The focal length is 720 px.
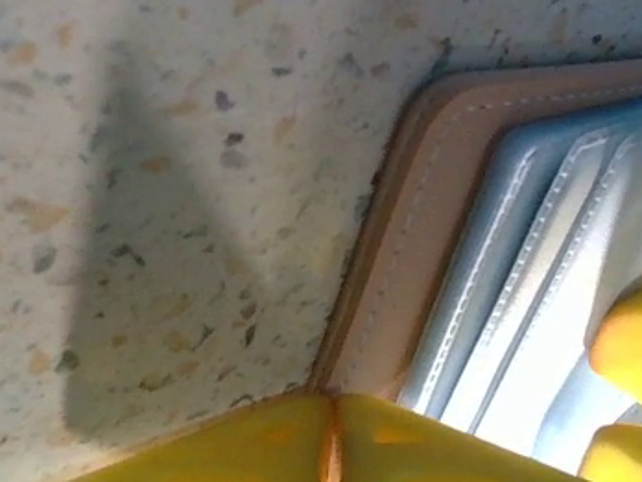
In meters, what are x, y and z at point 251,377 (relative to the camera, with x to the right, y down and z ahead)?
(-0.008, 0.015, 0.083)

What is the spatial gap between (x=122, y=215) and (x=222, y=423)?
35 mm

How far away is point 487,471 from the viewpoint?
7.1 centimetres

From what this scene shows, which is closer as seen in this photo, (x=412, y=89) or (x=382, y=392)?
(x=412, y=89)

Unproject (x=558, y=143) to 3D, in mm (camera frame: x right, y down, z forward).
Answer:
(28, -11, 83)

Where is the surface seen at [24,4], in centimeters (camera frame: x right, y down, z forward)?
(-1.7, -1.4, 4.1)

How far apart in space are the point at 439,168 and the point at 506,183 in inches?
0.40

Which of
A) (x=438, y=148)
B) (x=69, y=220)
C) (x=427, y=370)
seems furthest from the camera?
(x=427, y=370)

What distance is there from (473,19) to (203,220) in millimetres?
33

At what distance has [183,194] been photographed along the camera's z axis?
59 mm

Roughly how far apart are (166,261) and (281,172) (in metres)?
0.01

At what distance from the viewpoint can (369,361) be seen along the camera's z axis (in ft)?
0.30

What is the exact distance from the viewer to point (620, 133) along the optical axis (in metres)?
0.09

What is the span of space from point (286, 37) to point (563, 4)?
0.127ft

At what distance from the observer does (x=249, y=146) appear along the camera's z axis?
60 millimetres

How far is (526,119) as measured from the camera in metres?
0.08

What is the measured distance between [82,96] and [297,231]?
0.03 m

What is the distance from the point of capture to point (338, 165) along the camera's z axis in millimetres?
70

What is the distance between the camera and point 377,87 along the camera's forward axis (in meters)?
0.07

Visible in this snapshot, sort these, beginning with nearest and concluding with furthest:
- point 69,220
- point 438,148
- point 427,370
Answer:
point 69,220
point 438,148
point 427,370

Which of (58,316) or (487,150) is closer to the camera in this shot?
(58,316)

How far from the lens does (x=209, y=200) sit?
0.200ft

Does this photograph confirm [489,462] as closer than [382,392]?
Yes
